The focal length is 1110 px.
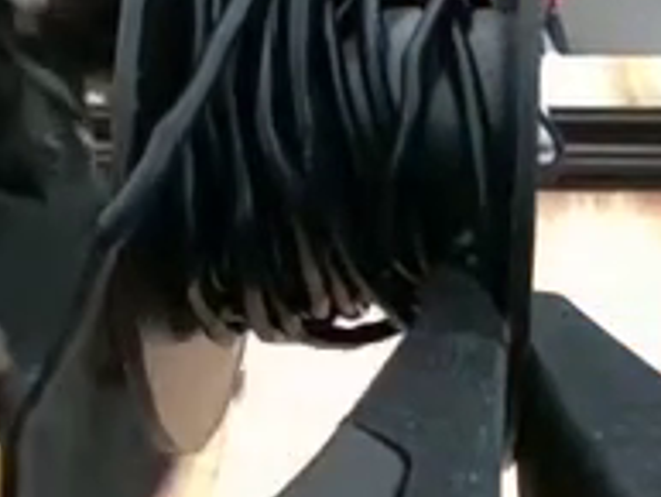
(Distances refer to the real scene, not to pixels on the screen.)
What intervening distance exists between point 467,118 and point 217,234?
0.031 metres

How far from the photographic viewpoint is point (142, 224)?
127 mm

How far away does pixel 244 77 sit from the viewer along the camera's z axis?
4.93 inches

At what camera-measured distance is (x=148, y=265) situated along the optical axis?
0.423 ft

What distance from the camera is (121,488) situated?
0.186 metres

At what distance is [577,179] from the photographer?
2.256ft

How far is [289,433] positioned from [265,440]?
0.038 ft

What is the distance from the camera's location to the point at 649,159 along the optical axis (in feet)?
2.260

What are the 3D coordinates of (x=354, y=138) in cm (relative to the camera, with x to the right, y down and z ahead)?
(0.3, -1.2, 12.3)

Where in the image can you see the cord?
[330,83]

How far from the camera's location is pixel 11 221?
0.225m

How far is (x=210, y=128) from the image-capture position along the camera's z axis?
0.413ft

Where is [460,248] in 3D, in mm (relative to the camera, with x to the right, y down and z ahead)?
(15, 0, 123)
